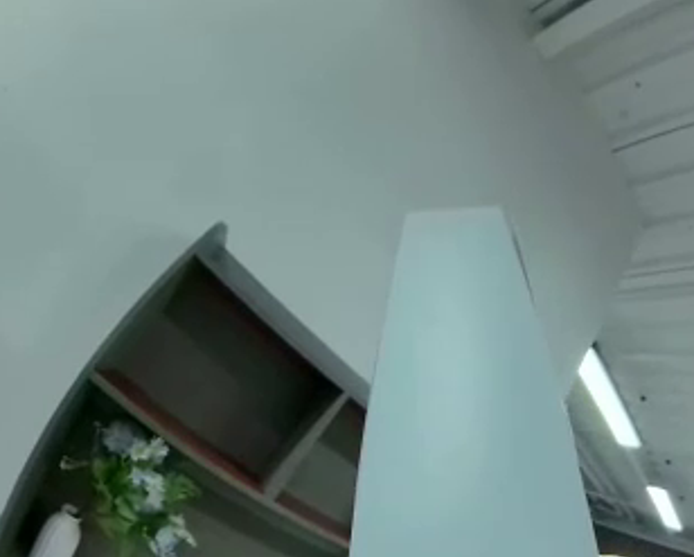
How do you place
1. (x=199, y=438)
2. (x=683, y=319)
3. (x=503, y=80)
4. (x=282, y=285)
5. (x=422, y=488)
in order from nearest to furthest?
(x=422, y=488), (x=199, y=438), (x=282, y=285), (x=503, y=80), (x=683, y=319)

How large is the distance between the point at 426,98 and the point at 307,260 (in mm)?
564

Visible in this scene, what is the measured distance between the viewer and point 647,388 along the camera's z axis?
1838 mm

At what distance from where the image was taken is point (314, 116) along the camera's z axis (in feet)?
2.564

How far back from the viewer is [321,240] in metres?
0.726

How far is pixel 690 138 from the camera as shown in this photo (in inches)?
39.81

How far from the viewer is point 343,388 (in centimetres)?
53.4

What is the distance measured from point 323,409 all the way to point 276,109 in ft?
1.997

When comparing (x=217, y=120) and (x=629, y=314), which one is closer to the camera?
(x=217, y=120)

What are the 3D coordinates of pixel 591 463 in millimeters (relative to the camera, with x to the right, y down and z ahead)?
(2838, 2083, 2885)

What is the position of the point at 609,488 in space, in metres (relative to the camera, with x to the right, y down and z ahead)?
(3.343, 2.602, 2.928)

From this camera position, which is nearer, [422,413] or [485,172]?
[422,413]

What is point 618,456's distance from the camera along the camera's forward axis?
2.441m

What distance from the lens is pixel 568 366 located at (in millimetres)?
937

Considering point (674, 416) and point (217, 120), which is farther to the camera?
point (674, 416)

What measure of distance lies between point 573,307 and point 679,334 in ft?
4.364

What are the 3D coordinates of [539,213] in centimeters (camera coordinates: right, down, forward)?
(59.1, -24.3, 100.9)

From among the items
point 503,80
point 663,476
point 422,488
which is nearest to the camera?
point 422,488

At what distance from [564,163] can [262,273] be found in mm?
1115

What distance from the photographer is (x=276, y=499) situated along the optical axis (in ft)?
1.573

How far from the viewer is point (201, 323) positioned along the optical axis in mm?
601

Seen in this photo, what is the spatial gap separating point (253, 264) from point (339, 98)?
0.433m

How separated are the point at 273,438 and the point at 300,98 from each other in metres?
0.696
